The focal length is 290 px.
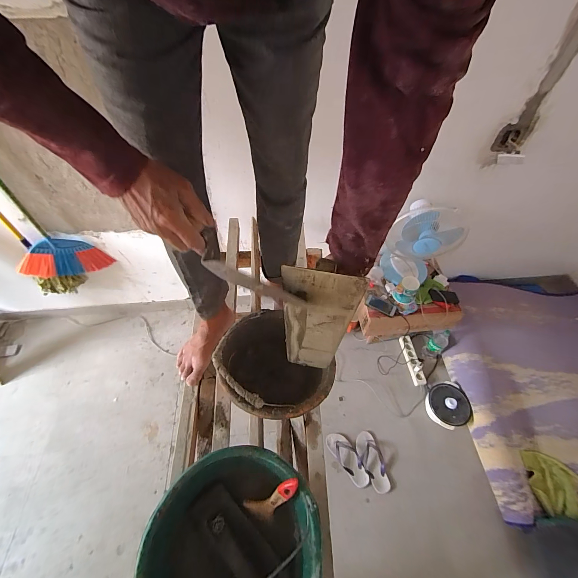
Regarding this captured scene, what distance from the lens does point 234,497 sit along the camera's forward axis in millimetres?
521

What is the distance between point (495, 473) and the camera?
4.201 feet

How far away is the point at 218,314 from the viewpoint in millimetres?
776

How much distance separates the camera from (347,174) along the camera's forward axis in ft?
1.143

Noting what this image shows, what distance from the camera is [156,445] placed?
135.4cm

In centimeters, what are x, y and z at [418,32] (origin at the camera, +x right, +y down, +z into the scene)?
(9.9, -19.6, 21.9)

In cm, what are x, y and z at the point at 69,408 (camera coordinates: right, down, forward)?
(-108.4, 58.8, 141.7)

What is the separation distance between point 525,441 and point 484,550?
20.29 inches

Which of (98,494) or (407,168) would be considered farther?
(98,494)

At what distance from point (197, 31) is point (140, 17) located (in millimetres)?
83

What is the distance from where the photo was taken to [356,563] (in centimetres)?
114.8

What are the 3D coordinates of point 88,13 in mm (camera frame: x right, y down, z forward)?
(-250, -343, 358)

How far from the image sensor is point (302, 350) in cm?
55.1

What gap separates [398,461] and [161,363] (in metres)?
1.342

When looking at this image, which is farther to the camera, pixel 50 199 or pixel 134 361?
pixel 134 361

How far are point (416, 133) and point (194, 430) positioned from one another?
0.737 metres

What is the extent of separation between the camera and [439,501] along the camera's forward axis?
129.1cm

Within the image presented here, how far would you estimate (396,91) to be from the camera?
27.1 centimetres

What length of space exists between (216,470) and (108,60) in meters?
0.674

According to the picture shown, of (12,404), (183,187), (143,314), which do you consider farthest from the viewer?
(143,314)

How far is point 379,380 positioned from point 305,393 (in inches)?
40.63

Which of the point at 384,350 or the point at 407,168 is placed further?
the point at 384,350

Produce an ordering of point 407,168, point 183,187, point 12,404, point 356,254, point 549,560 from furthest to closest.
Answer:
point 12,404 → point 549,560 → point 356,254 → point 183,187 → point 407,168
